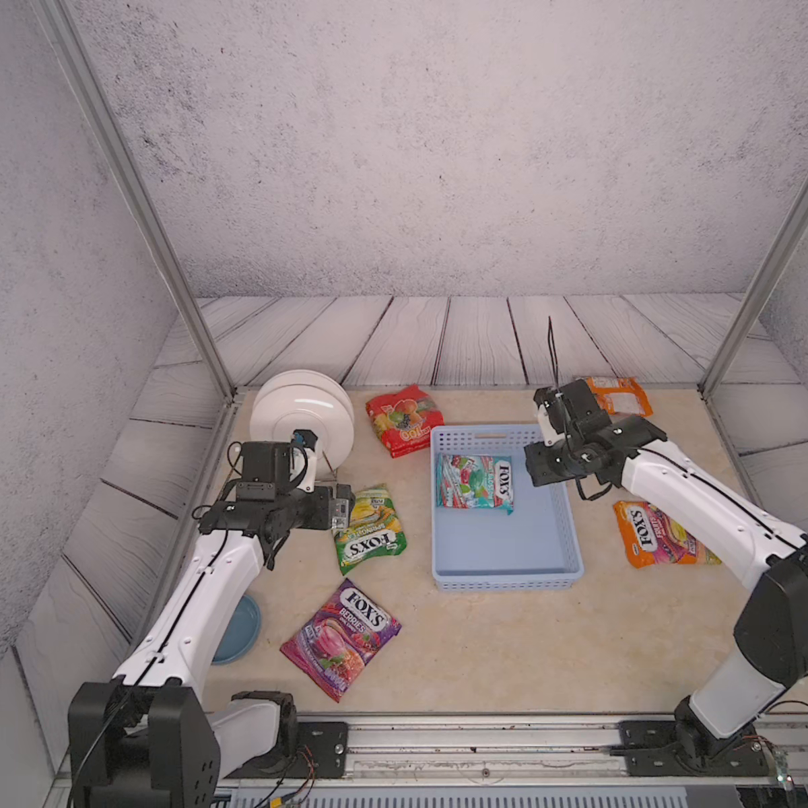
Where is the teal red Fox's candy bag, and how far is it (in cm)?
(470, 483), 103.3 cm
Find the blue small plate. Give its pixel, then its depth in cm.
(244, 622), 86.5 cm
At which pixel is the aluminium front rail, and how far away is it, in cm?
(458, 753), 75.8 cm
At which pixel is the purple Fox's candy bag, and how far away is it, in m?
(330, 648), 0.824 m
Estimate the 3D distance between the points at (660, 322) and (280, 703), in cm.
102.9
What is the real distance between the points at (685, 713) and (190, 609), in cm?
61.9
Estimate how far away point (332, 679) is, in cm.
79.4
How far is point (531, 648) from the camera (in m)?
0.85
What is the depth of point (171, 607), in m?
0.48
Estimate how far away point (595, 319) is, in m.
1.12
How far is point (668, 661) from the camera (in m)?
0.83
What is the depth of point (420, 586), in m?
0.92
